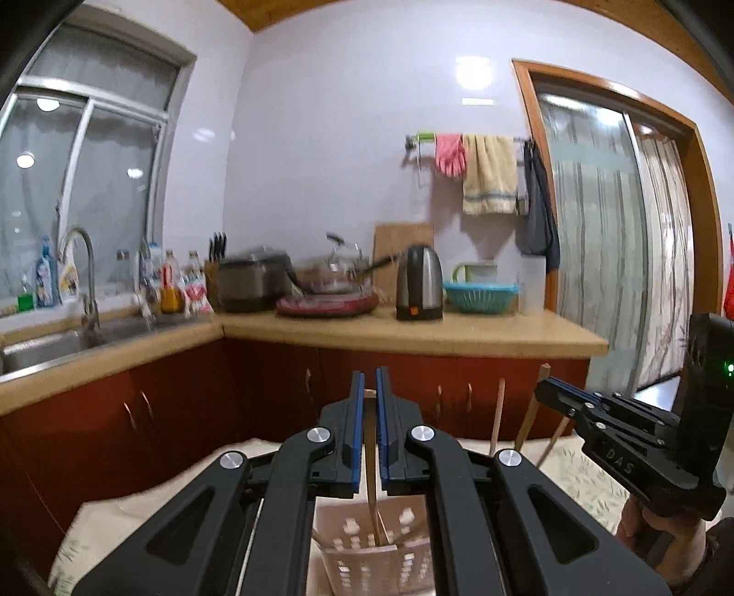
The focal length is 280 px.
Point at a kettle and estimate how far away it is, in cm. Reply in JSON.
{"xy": [419, 266], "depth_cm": 78.9}
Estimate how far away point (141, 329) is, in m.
0.685
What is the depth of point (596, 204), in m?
1.123
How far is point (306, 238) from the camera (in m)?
1.335
